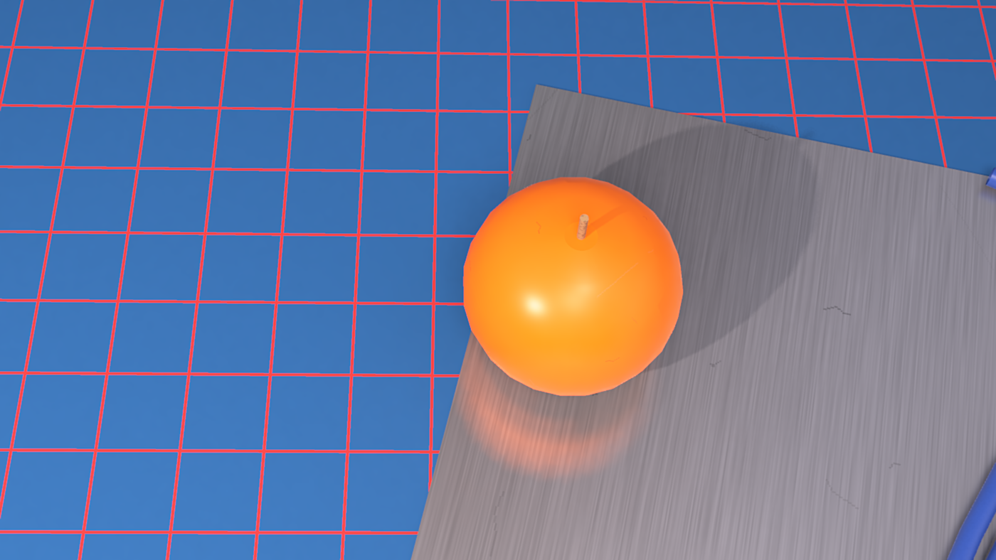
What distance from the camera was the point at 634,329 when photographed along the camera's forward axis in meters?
0.364

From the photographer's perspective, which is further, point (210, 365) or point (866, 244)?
point (866, 244)

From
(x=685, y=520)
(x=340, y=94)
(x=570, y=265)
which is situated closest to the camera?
(x=570, y=265)

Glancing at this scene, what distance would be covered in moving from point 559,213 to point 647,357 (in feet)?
0.165

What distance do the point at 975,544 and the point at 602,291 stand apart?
13.9 centimetres

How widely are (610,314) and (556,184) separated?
4.5cm

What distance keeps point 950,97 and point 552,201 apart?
7.29 inches

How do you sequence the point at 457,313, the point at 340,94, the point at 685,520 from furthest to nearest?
the point at 340,94, the point at 457,313, the point at 685,520

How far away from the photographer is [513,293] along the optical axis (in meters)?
0.363

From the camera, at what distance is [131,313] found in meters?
0.417

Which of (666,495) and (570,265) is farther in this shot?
(666,495)

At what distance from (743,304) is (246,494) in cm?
17.3

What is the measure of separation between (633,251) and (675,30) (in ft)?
0.479

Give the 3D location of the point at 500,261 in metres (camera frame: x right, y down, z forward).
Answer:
(0.001, -0.005, 0.367)

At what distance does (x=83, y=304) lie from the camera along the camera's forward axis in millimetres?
418

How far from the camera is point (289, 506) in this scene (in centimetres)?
38.8

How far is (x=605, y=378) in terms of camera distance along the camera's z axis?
0.373 metres

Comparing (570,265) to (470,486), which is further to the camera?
(470,486)

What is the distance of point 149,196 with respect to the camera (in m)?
0.438

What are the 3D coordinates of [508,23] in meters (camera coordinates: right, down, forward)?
(0.004, -0.097, 0.478)

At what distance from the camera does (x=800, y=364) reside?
415mm

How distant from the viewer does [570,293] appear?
35.8cm

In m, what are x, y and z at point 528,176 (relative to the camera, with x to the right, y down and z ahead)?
(0.011, -0.036, 0.445)
